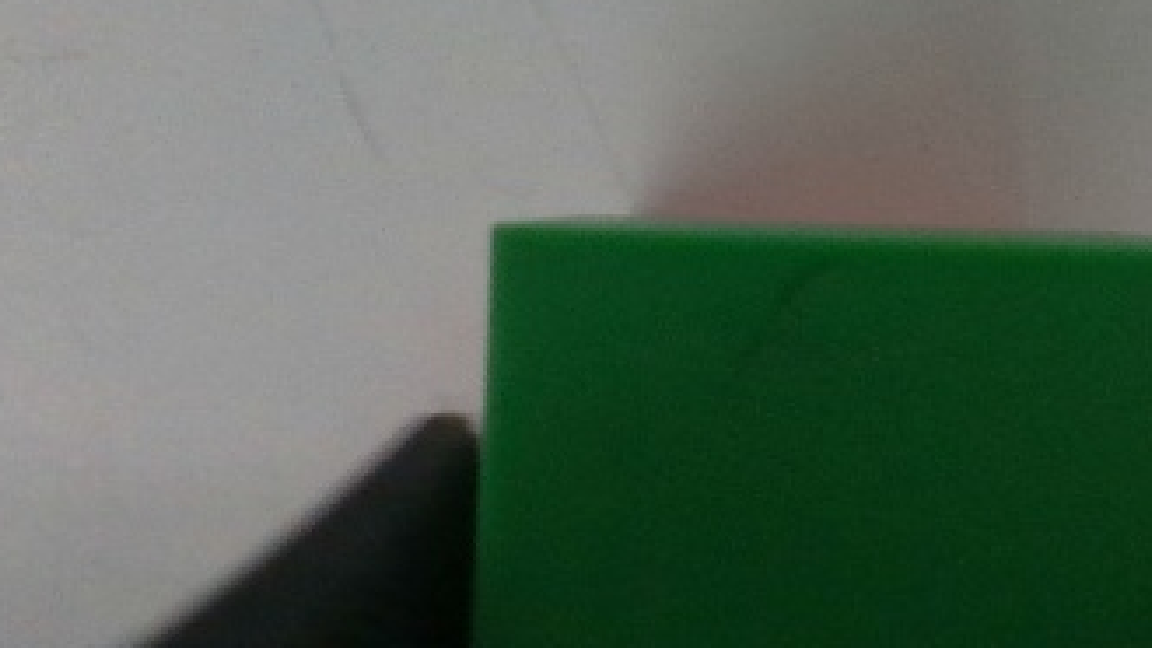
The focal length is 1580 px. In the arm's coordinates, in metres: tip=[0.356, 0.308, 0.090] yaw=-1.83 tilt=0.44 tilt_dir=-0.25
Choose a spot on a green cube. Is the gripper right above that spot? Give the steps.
Green cube: at (894, 499)
Spot straight below the gripper: (855, 548)
Offset right in the image ≈ 0.002 m
Offset up in the image ≈ 0.006 m
Image right, in the arm's axes = (cos(yaw), sin(yaw)) = (cos(-1.83), sin(-1.83)) = (-0.256, -0.967)
Image up, in the arm's axes = (-sin(yaw), cos(yaw)) = (0.967, -0.256)
Move = offset right × image right + offset up × image up = 0.002 × (-0.256, -0.967) + 0.006 × (0.967, -0.256) = (0.005, -0.003) m
Goal = tip + move = (0.356, 0.308) + (0.005, -0.003) = (0.361, 0.305) m
Length of the move = √(0.005² + (-0.003)²) = 0.006 m
Lined up (within 0.02 m)? 0.006 < 0.02, so yes
